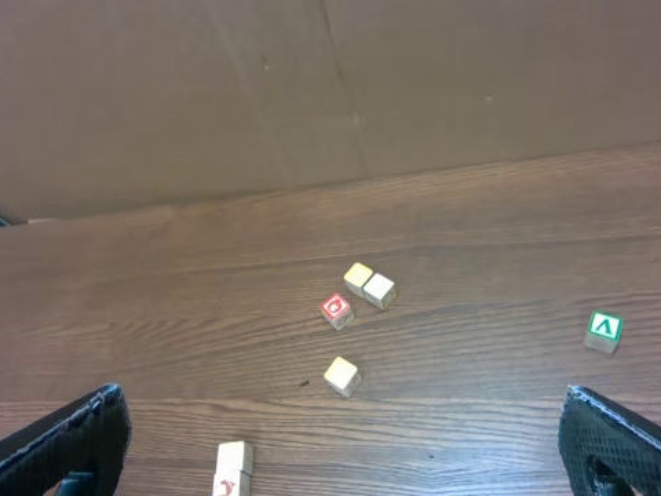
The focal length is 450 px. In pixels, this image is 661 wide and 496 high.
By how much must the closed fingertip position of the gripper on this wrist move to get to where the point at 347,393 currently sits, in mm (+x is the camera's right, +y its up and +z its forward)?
(18, -135, 428)

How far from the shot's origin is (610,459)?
0.251ft

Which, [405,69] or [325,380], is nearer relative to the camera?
[325,380]

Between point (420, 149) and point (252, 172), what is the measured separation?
0.945 ft

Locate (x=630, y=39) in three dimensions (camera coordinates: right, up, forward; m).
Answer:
(0.363, 0.253, 0.525)

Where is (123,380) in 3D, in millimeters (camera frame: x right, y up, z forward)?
(-292, -188, 636)

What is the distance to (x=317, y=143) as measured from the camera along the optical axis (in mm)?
710

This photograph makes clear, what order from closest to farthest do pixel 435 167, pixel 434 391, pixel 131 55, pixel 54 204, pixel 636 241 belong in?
pixel 434 391
pixel 636 241
pixel 131 55
pixel 435 167
pixel 54 204

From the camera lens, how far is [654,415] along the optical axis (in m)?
0.430

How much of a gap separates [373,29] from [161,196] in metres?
0.509

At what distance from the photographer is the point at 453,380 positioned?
1.664 feet

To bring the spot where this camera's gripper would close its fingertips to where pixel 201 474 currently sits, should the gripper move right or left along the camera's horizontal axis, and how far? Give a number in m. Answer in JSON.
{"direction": "left", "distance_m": 0.152}

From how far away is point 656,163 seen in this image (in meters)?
0.608

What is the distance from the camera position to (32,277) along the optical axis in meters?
0.840

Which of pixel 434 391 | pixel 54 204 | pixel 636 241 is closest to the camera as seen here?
pixel 434 391

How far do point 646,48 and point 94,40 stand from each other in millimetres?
718

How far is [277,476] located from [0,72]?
70.8 centimetres

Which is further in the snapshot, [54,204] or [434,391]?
[54,204]

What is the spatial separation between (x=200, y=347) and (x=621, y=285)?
0.549 meters

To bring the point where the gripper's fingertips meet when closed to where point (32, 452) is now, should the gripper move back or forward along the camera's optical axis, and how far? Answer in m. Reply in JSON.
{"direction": "back", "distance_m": 0.027}

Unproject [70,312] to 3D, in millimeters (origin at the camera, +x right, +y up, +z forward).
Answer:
(-432, -107, 752)

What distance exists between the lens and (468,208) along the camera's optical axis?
0.653 m

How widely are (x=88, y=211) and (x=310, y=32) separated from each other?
0.625m

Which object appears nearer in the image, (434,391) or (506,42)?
(434,391)

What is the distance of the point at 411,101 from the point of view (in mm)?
630

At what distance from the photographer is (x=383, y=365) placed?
21.37 inches

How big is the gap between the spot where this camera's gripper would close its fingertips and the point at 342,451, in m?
0.444
